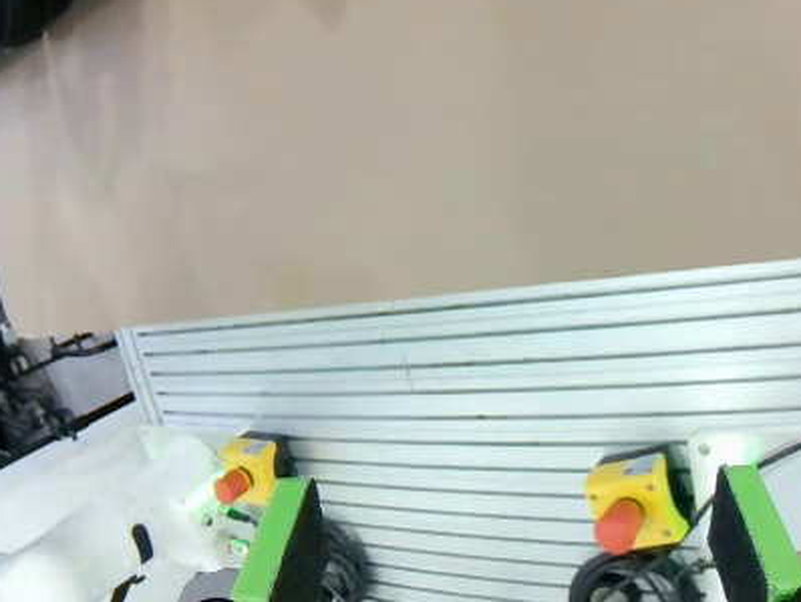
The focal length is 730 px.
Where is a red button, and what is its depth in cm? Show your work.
Pixel: (620, 522)
Opposite edges: (605, 551), (631, 500)
Apparent span = sqrt((631 - 605)^2 + (551 - 500)^2) = 57 px
Physical span ≈ 4.9 cm
Depth = focal length * physical span / apparent span = 730 * 4.9 / 57 = 62.8 cm
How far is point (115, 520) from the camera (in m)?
0.785
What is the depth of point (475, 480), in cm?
77.1
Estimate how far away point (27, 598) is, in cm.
62.2
